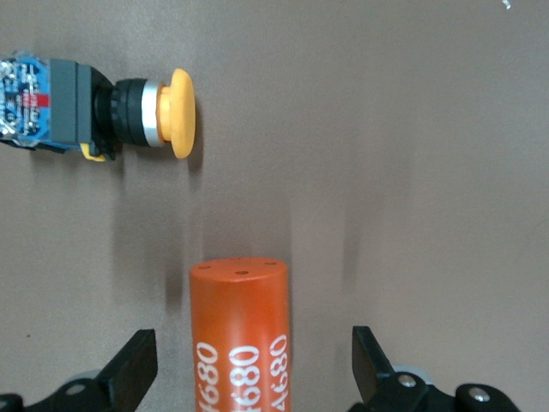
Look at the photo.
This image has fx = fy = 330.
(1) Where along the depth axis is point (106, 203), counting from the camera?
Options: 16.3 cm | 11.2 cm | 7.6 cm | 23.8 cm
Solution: 16.3 cm
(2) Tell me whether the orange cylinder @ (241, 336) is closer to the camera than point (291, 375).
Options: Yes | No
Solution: Yes
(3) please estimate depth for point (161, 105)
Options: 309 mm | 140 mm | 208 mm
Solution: 140 mm
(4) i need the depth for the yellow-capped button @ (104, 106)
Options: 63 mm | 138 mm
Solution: 138 mm
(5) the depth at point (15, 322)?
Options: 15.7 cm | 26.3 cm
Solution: 15.7 cm
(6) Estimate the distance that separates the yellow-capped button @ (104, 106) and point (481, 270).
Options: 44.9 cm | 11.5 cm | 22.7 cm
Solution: 22.7 cm
